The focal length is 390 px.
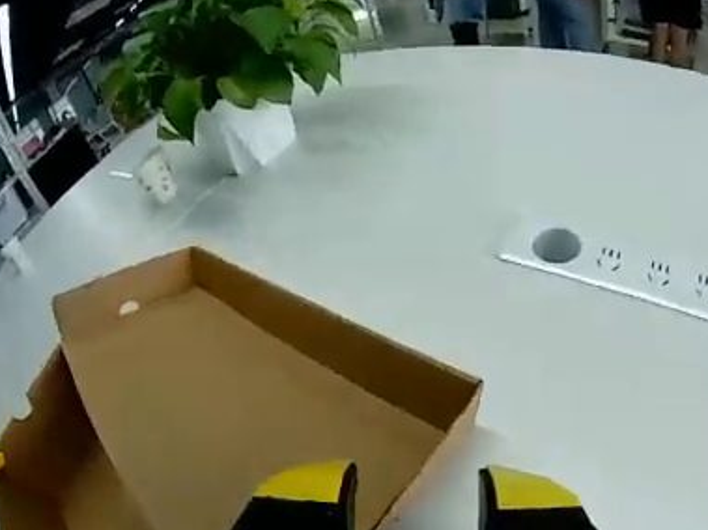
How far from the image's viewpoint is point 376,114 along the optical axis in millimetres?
596

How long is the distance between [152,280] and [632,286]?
1.322 feet

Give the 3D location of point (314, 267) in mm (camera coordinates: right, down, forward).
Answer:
(-36, 3, 366)

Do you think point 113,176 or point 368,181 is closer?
point 368,181

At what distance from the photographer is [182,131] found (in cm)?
40.8

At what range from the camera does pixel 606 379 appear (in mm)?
200

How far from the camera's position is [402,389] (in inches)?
8.47

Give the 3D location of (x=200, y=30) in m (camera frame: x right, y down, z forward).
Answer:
(-0.199, -0.285, 0.398)

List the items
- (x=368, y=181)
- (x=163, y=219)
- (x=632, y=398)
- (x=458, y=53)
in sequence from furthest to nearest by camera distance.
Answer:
(x=458, y=53)
(x=163, y=219)
(x=368, y=181)
(x=632, y=398)

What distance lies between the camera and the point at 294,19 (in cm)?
41.9

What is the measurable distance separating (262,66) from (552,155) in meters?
0.363

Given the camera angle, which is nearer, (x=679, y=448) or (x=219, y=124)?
(x=679, y=448)

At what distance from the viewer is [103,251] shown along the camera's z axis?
604 millimetres

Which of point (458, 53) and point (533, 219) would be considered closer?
point (533, 219)

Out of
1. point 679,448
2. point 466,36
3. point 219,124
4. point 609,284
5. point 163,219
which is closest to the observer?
point 679,448

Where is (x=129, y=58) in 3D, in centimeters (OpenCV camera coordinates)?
(-27.2, -23.9, 36.4)

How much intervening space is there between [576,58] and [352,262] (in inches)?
24.75

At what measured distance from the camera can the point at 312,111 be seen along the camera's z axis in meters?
0.706

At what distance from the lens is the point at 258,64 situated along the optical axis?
0.440 m

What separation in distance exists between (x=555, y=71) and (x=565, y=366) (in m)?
0.572

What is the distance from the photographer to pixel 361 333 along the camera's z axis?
22.5 cm

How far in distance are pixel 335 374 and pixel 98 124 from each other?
5783 mm

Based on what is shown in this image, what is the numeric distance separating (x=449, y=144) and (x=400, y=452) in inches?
14.76
